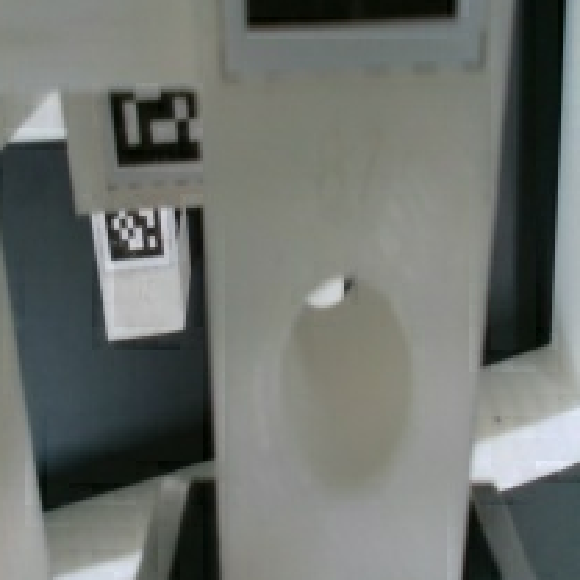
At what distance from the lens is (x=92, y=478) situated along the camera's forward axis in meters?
0.240

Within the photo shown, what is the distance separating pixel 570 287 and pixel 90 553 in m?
0.243

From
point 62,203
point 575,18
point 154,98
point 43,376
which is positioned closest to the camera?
point 154,98

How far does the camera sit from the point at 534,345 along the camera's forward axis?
22.6cm

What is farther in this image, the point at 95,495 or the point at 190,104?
the point at 95,495

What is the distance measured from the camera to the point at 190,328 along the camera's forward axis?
218 mm

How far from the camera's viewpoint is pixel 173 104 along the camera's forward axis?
0.085 meters

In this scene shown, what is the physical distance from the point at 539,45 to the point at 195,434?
0.637 feet

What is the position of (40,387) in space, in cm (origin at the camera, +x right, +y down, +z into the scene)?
(-12.6, 2.8, 22.4)

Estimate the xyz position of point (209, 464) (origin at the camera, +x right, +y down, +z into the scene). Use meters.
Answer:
(-0.043, 0.053, 0.238)

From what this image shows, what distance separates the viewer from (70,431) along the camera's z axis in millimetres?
232

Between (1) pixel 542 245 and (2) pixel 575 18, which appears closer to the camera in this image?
(2) pixel 575 18

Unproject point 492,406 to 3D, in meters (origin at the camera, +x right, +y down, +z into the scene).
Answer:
(0.098, 0.032, 0.212)

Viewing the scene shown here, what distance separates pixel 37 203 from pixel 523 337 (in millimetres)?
237

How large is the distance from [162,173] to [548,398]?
0.195 meters

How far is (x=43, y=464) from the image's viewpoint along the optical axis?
0.237m

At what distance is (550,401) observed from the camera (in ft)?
0.678

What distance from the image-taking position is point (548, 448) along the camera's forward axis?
20.7 cm

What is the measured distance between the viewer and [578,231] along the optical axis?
0.191 m

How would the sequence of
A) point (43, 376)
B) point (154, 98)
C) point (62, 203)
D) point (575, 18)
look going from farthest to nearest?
1. point (43, 376)
2. point (62, 203)
3. point (575, 18)
4. point (154, 98)

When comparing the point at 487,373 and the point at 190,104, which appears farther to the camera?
the point at 487,373

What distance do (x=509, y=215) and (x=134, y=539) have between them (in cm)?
20.4

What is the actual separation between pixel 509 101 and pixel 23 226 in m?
0.221
